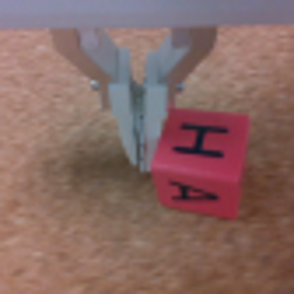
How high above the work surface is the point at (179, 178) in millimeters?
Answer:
It's 32 mm up.
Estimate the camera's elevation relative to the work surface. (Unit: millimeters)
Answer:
It's 157 mm up.
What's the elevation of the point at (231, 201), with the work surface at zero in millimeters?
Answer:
Its height is 20 mm.
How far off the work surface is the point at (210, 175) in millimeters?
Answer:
Its height is 37 mm.
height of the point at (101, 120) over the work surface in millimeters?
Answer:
It's 0 mm up.
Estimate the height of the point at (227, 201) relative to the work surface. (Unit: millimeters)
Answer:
It's 19 mm up.
